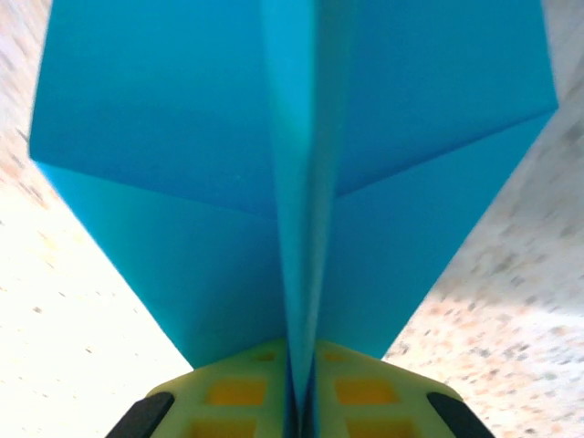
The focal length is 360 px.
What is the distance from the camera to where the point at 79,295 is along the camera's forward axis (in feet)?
0.423

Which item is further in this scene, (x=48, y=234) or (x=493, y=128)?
(x=48, y=234)

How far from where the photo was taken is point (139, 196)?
0.224 ft

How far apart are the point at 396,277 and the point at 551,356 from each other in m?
0.068

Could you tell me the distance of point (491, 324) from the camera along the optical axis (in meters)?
0.108

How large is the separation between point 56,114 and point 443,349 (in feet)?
0.394

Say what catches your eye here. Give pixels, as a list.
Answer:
- keel (306, 182)

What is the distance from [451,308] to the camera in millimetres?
108

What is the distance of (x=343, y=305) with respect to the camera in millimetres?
82

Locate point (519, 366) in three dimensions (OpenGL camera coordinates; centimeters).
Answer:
(7.2, -4.5, -11.2)

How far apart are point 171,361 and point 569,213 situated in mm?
137

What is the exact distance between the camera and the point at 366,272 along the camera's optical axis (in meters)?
0.079

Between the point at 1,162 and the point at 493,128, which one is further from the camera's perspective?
the point at 1,162

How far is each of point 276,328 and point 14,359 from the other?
13.5 centimetres

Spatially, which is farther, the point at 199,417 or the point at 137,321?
the point at 137,321

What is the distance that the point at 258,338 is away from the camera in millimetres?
84

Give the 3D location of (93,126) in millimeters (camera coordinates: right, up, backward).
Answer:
(-36, 18, -64)

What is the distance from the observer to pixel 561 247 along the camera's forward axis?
96mm
